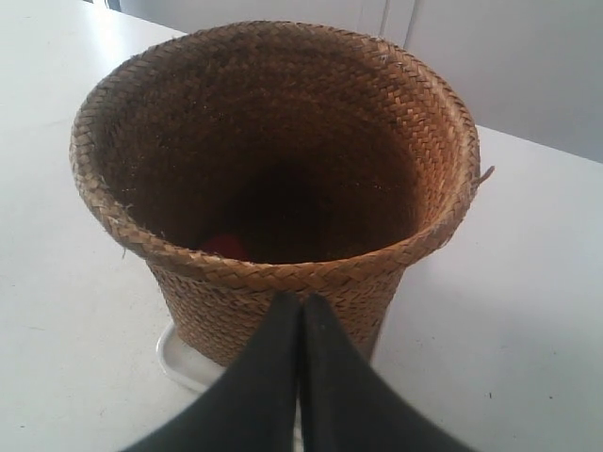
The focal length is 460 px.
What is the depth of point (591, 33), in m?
0.88
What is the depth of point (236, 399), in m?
0.07
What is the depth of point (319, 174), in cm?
49.5
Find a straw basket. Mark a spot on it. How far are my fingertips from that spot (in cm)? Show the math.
Where the fingertips would meet: pixel (298, 328), depth ≈ 12.0 cm
Straw basket: pixel (272, 159), depth ≈ 49.0 cm
Ahead = object depth − fingertip depth = 49.0 − 12.0 = 37.0 cm
Right of the fingertips ≈ -2.9 cm
Down from the fingertips ≈ -8.0 cm
Straight-line distance = √(ahead² + right² + down²) = √(37.0² + (-2.9)² + (-8.0)²) = 38.0 cm
